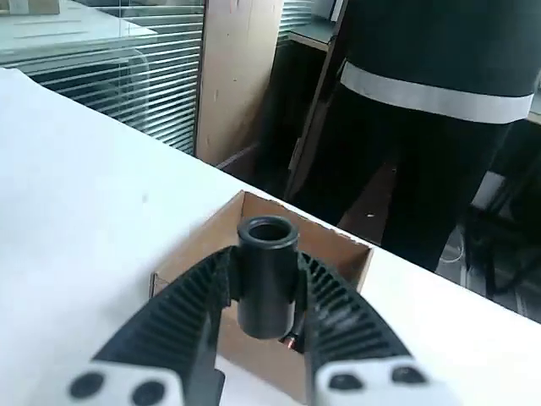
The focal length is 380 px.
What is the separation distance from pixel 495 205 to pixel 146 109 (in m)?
1.483

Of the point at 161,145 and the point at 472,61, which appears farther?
the point at 472,61

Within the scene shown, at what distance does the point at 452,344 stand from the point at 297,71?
1.413 m

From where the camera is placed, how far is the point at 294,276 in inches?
5.34

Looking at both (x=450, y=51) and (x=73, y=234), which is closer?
(x=73, y=234)

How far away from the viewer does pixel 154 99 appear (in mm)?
1034

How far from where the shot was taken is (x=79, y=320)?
0.302m

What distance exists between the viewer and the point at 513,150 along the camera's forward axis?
1.514 meters

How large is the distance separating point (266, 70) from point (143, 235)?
1086mm

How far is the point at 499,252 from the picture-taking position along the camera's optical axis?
1.678m

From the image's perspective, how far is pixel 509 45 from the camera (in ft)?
2.153

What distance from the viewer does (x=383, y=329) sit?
9.4 centimetres

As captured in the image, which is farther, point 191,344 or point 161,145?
point 161,145

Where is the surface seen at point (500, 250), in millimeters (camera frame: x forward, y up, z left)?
(1694, -211, -985)

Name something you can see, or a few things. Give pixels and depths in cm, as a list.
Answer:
- black sleeve [267, 254]: 12.6 cm

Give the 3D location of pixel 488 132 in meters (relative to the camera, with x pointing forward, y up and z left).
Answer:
(0.754, 0.139, -0.413)

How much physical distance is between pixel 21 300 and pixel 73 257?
57 mm

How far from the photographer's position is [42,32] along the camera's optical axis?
0.795 m
